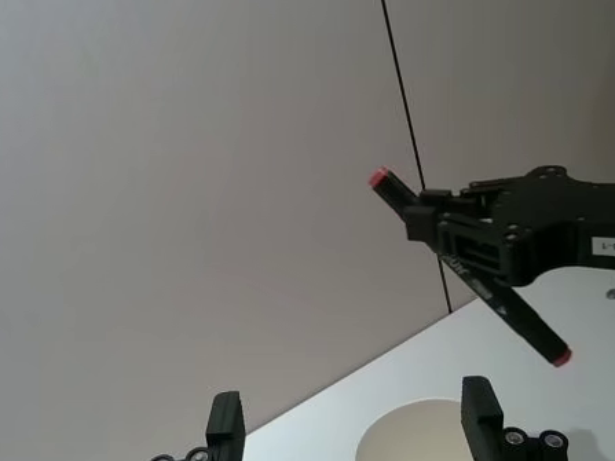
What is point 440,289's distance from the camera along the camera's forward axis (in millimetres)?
629

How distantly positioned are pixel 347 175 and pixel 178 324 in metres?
0.215

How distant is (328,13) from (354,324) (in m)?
0.315

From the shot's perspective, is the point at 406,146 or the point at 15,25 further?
the point at 406,146

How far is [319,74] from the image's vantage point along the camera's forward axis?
50.9 centimetres

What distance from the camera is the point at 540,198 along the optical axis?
26.4 cm

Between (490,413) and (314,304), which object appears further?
(314,304)

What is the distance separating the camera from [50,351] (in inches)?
17.62

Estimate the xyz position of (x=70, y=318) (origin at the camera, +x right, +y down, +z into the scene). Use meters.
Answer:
(-0.193, 0.072, 0.450)

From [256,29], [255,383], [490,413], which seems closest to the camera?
[490,413]

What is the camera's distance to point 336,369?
22.96 inches

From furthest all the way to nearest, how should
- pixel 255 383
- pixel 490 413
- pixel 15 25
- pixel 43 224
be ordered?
pixel 255 383 > pixel 43 224 > pixel 15 25 > pixel 490 413

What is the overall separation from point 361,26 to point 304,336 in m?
0.312

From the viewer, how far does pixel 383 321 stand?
1.966ft

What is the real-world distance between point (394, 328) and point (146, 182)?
0.314m

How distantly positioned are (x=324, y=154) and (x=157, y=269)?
0.188m

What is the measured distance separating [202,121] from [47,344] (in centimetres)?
22.3

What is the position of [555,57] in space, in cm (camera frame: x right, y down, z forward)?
(29.7, -20.8, 63.4)

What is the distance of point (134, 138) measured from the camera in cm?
44.7

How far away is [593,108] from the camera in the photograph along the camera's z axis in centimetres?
68.2

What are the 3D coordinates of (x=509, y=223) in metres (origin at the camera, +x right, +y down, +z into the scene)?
(0.095, -0.003, 0.251)

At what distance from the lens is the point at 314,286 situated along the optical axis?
0.551 metres
